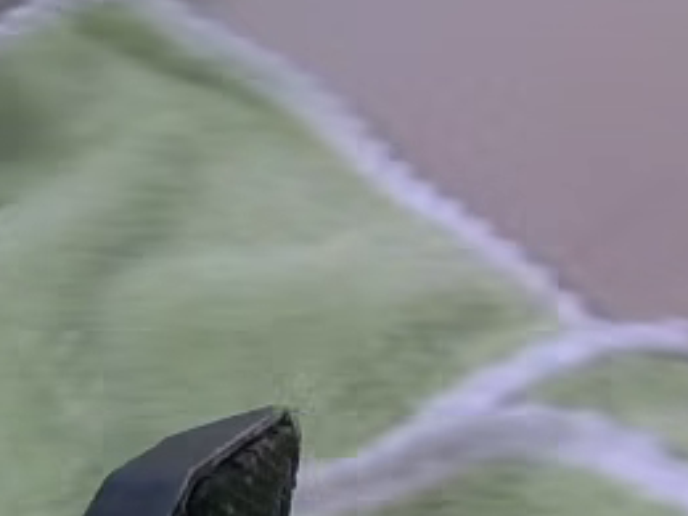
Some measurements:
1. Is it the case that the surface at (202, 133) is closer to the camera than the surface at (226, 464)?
No
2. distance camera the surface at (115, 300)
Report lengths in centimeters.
22.3 centimetres
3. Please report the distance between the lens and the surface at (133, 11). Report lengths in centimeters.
29.7 centimetres
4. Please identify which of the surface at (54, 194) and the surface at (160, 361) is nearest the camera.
The surface at (160, 361)
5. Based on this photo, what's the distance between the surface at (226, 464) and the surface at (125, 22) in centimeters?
22.8 centimetres
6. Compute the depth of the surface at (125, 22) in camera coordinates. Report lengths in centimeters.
29.4 centimetres
